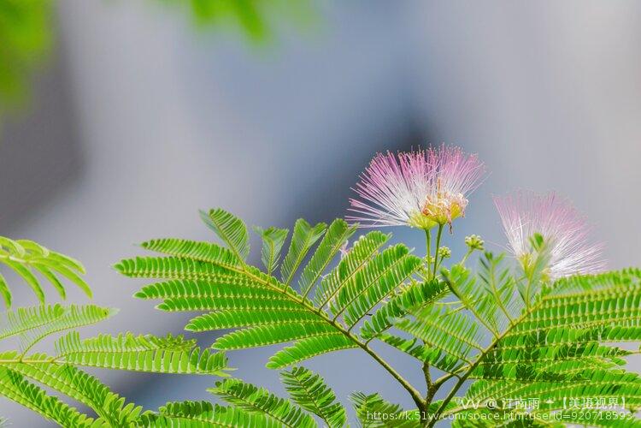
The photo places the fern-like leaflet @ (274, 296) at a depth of 34.6 centimeters.
